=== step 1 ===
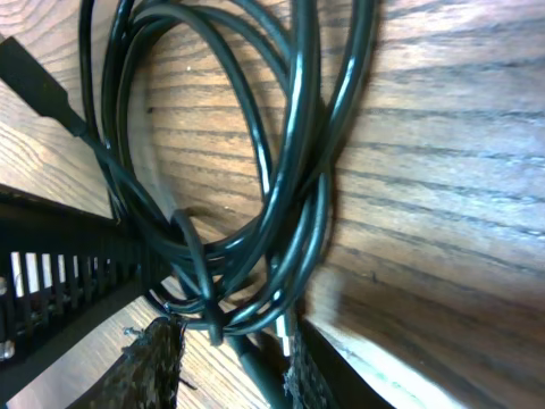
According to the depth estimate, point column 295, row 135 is 8.6 cm from the camera.
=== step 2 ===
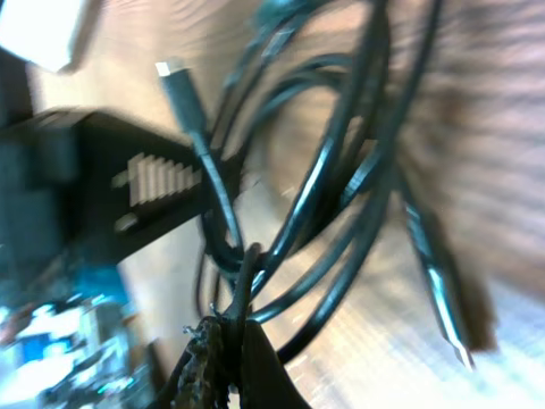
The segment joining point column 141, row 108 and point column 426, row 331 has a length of 40.1 cm.
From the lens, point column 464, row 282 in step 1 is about 8.2 cm away.
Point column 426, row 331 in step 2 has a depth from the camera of 12.3 cm.
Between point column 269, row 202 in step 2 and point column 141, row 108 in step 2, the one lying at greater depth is point column 141, row 108 in step 2.
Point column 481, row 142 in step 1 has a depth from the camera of 7.6 cm.
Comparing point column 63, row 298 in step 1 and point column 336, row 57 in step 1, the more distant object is point column 63, row 298 in step 1.
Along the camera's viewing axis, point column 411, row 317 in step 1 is 9.1 cm out.
